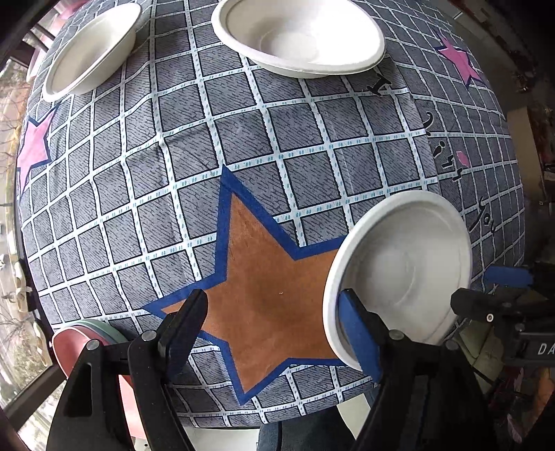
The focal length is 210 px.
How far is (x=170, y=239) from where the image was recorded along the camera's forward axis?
0.140m

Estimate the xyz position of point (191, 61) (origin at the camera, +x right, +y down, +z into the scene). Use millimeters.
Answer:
(-67, -141, 121)

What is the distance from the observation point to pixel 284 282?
0.491 feet

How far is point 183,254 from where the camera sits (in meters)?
0.142

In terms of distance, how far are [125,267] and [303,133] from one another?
170 mm

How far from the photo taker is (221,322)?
150mm

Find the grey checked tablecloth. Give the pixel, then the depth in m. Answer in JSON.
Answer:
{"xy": [138, 173], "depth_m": 0.131}

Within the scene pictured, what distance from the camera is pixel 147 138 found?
0.420ft

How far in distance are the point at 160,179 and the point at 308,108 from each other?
11.9 centimetres

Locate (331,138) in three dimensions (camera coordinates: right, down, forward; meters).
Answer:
(0.042, -0.069, 0.140)

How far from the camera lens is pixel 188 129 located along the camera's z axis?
0.429ft

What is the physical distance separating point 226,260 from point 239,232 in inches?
0.83

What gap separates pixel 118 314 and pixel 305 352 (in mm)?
167

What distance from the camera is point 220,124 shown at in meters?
0.133

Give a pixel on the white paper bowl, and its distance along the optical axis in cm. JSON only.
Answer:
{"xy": [398, 271], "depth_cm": 14.3}

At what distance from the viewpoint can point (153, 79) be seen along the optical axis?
120mm
